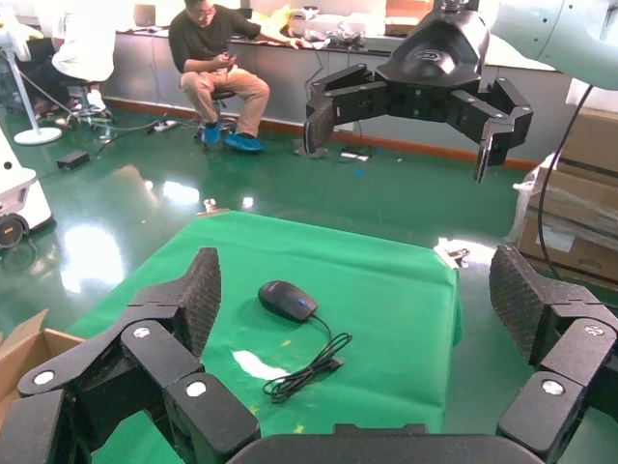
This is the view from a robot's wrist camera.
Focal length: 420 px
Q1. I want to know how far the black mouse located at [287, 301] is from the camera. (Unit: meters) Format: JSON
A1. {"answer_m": 0.70}

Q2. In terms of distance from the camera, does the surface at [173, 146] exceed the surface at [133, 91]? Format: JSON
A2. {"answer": false}

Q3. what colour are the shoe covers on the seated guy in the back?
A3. They're bright blue.

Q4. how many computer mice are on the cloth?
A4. Just one

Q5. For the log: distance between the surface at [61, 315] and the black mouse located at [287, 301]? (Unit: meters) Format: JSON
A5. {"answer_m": 1.46}

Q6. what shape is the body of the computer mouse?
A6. It's a rounded, elongated oval.

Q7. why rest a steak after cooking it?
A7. So it keeps its juices when cut

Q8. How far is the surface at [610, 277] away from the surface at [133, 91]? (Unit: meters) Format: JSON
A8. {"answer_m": 3.95}

